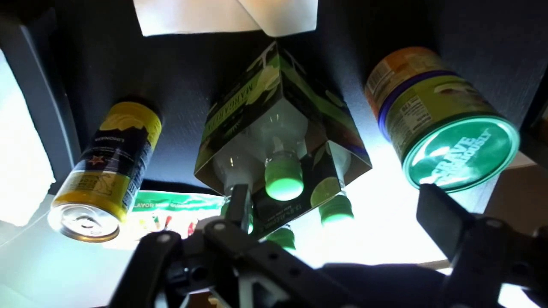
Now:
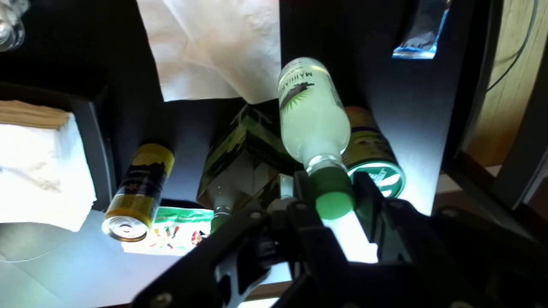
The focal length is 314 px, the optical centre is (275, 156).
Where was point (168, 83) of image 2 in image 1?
[147, 5]
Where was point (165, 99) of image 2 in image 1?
[144, 32]
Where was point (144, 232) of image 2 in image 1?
[116, 228]
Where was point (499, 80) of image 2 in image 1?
hidden
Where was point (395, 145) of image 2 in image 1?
hidden
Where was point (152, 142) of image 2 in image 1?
[130, 100]
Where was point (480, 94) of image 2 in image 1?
out of view
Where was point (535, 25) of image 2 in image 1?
out of view
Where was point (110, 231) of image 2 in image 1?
[63, 225]
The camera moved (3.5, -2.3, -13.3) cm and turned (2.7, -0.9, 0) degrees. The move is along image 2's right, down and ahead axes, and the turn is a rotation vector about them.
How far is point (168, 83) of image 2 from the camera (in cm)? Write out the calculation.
Same point in image 1: (147, 5)
Lens distortion: small
With the camera's turn undone = (147, 5) rotated by (-2.7, 0.9, 0) degrees = (155, 24)
Parallax in y = 24 - 83 = -59 px
Pixels from centre = 24 - 156 = -132 px
Depth = (focal length * move down - pixels from centre * move ahead) / parallax = (314 * (-2.3) - (-132) * (-13.3)) / (-59) = (-722.2 - 1755.6) / (-59) = -2477.8 / (-59) = 42.0 cm
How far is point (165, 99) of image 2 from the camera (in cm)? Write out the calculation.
Same point in image 1: (144, 32)
Lens distortion: small
With the camera's turn undone = (144, 32) rotated by (-2.7, 0.9, 0) degrees = (152, 50)
Parallax in y = 50 - 99 = -49 px
Pixels from centre = 50 - 156 = -106 px
Depth = (focal length * move down - pixels from centre * move ahead) / parallax = (314 * (-2.3) - (-106) * (-13.3)) / (-49) = (-722.2 - 1409.8) / (-49) = -2132 / (-49) = 43.5 cm
